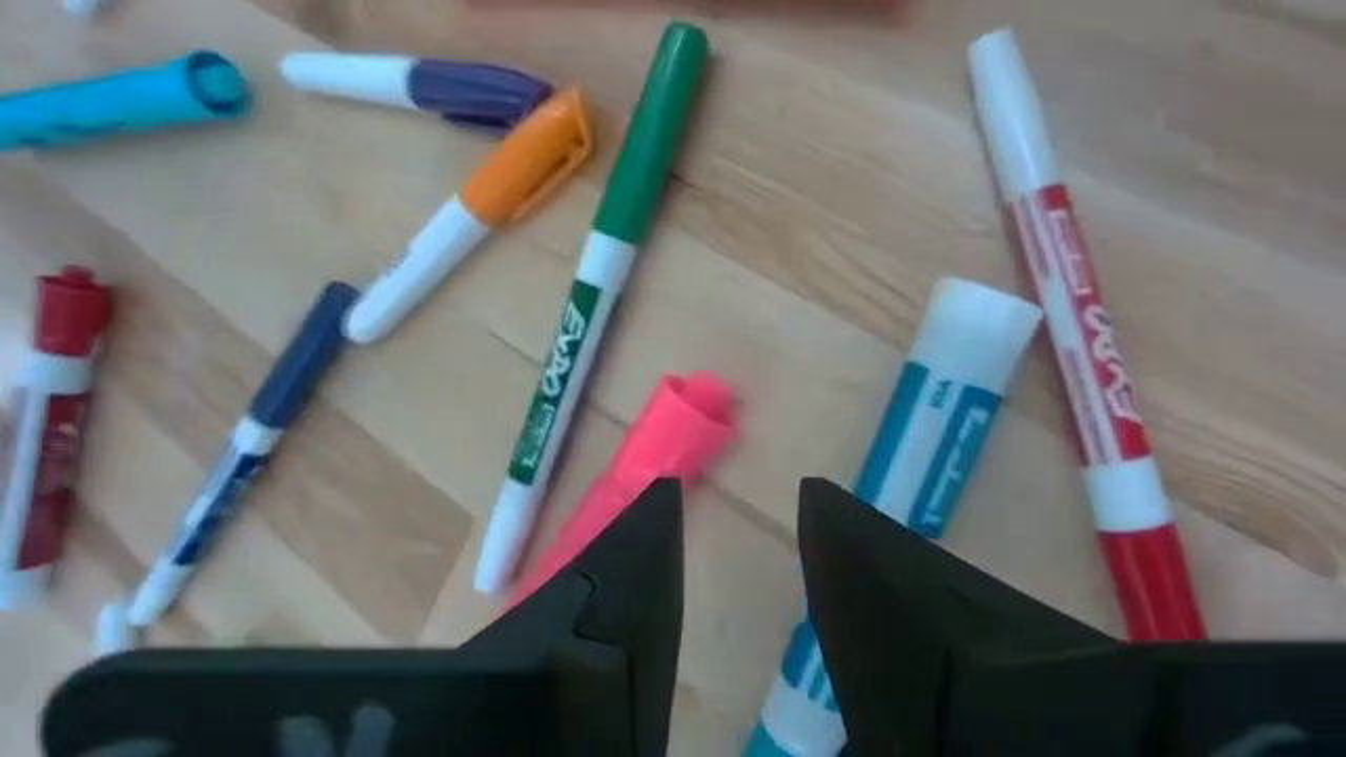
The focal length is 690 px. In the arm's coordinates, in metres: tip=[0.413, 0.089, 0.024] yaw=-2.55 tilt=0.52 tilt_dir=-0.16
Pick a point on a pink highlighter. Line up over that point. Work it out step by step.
Pink highlighter: pixel (680, 434)
Where the gripper would land: (792, 466)
Error right in the image ≈ -0.020 m
Error up in the image ≈ 0.008 m
Image right, in the arm's axes = (cos(yaw), sin(yaw)) = (cos(-2.55), sin(-2.55)) = (-0.830, -0.558)
Image up, in the arm's axes = (-sin(yaw), cos(yaw)) = (0.558, -0.830)
Move = error right · image right + error up · image up = -0.020 · (-0.830, -0.558) + 0.008 · (0.558, -0.830) = (0.021, 0.005) m
Goal = tip + move = (0.413, 0.089) + (0.021, 0.005) = (0.434, 0.094) m
Distance to move = √(0.021² + 0.005²) = 0.022 m
Lined up before the move (within 0.02 m)? 0.022 ≥ 0.02, so no
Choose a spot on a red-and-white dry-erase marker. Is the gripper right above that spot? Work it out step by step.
Red-and-white dry-erase marker: pixel (1132, 516)
Where the gripper would land: (792, 466)
Error right in the image ≈ 0.059 m
Error up in the image ≈ -0.004 m
Image right, in the arm's axes = (cos(yaw), sin(yaw)) = (cos(-2.55), sin(-2.55)) = (-0.830, -0.558)
Image up, in the arm's axes = (-sin(yaw), cos(yaw)) = (0.558, -0.830)
Move = error right · image right + error up · image up = 0.059 · (-0.830, -0.558) + (-0.004) · (0.558, -0.830) = (-0.051, -0.030) m
Goal = tip + move = (0.413, 0.089) + (-0.051, -0.030) = (0.362, 0.059) m
Distance to move = √((-0.051)² + (-0.030)²) = 0.059 m
Lined up (within 0.02 m)? 0.059 ≥ 0.02, so no
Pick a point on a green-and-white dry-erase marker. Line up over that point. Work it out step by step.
Green-and-white dry-erase marker: pixel (634, 192)
Where the gripper would land: (792, 466)
Error right in the image ≈ -0.033 m
Error up in the image ≈ 0.058 m
Image right, in the arm's axes = (cos(yaw), sin(yaw)) = (cos(-2.55), sin(-2.55)) = (-0.830, -0.558)
Image up, in the arm's axes = (-sin(yaw), cos(yaw)) = (0.558, -0.830)
Move = error right · image right + error up · image up = -0.033 · (-0.830, -0.558) + 0.058 · (0.558, -0.830) = (0.060, -0.030) m
Goal = tip + move = (0.413, 0.089) + (0.060, -0.030) = (0.473, 0.059) m
Distance to move = √(0.060² + (-0.030)²) = 0.067 m
Lined up before the move (within 0.02 m)? 0.067 ≥ 0.02, so no
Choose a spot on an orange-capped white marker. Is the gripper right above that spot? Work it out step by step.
Orange-capped white marker: pixel (543, 148)
Where the gripper would land: (792, 466)
Error right in the image ≈ -0.056 m
Error up in the image ≈ 0.071 m
Image right, in the arm's axes = (cos(yaw), sin(yaw)) = (cos(-2.55), sin(-2.55)) = (-0.830, -0.558)
Image up, in the arm's axes = (-sin(yaw), cos(yaw)) = (0.558, -0.830)
Move = error right · image right + error up · image up = -0.056 · (-0.830, -0.558) + 0.071 · (0.558, -0.830) = (0.086, -0.028) m
Goal = tip + move = (0.413, 0.089) + (0.086, -0.028) = (0.499, 0.061) m
Distance to move = √(0.086² + (-0.028)²) = 0.090 m
Lined up (within 0.02 m)? 0.090 ≥ 0.02, so no
